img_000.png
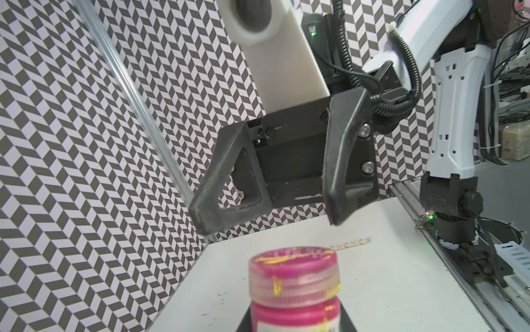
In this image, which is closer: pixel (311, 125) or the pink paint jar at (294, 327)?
the pink paint jar at (294, 327)
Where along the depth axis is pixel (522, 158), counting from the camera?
499 millimeters
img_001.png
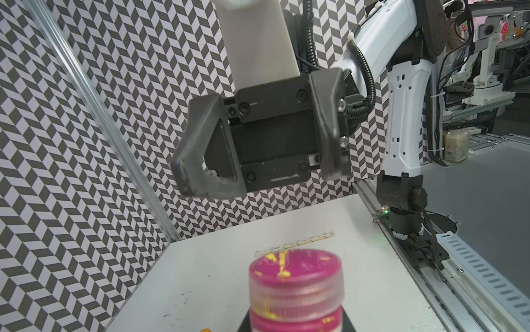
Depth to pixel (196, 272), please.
604 millimeters
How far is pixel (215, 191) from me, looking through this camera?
113 millimeters
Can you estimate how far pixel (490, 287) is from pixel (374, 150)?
458 millimeters
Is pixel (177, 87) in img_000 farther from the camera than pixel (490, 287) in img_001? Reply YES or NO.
YES
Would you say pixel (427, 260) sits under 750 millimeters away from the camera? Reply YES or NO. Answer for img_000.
YES
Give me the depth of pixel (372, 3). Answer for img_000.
553 millimeters
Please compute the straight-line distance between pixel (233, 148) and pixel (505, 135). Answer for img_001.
997 millimeters
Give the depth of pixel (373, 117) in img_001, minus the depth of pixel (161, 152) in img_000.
-124 millimeters
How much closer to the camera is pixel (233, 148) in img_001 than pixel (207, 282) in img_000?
452 millimeters
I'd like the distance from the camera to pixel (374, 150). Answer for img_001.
687 millimeters
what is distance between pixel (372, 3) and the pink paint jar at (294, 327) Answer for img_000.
712 millimeters
